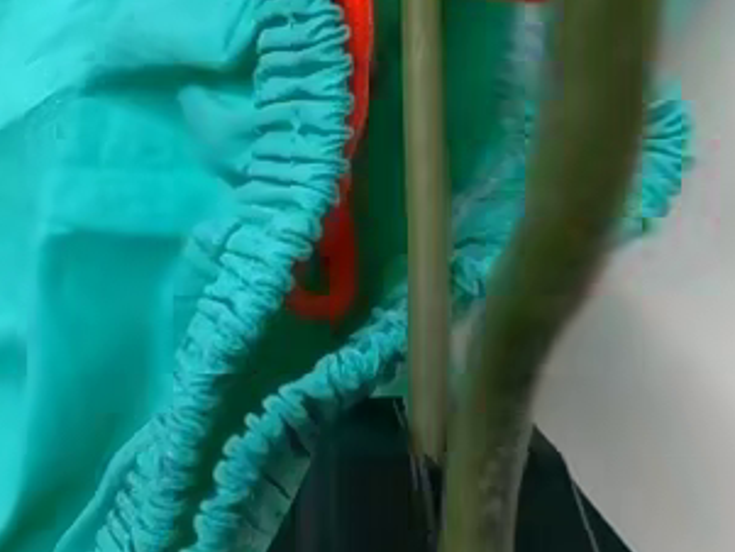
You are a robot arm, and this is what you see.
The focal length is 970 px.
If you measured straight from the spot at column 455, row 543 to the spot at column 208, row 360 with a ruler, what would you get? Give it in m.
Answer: approx. 0.033 meters
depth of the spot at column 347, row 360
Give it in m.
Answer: approx. 0.082 meters
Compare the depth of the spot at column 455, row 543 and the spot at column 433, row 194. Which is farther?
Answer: the spot at column 433, row 194
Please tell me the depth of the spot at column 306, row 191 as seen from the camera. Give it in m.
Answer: approx. 0.089 meters
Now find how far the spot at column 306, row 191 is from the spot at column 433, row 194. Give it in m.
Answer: approx. 0.012 meters
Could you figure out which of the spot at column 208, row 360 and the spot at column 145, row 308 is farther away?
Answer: the spot at column 145, row 308
